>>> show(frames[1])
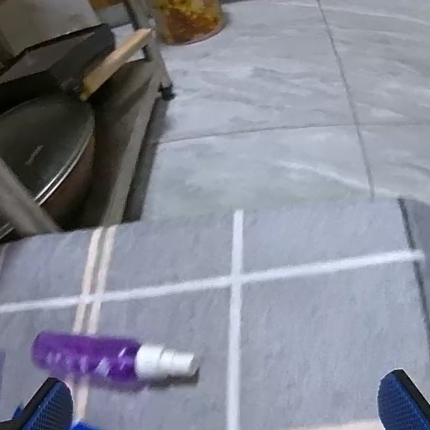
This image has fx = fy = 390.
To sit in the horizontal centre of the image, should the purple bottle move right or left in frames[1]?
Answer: right
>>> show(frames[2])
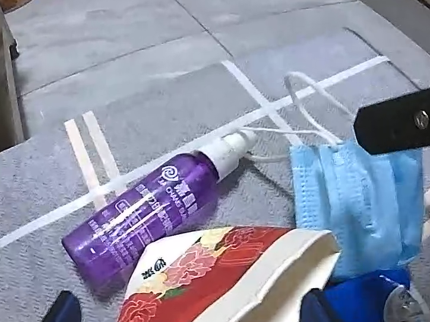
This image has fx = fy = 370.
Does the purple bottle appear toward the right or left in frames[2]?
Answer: left
